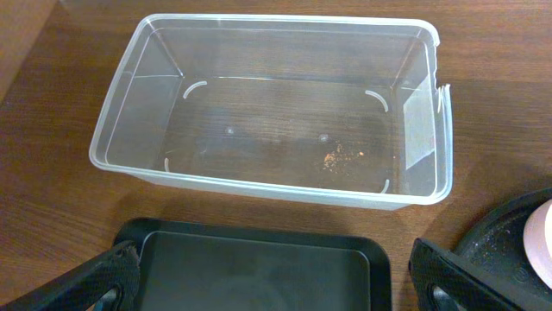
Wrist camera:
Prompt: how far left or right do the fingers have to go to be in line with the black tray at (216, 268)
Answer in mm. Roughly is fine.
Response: left 65

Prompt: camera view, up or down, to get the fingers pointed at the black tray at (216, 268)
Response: down

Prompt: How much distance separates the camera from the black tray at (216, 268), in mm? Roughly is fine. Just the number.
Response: 299

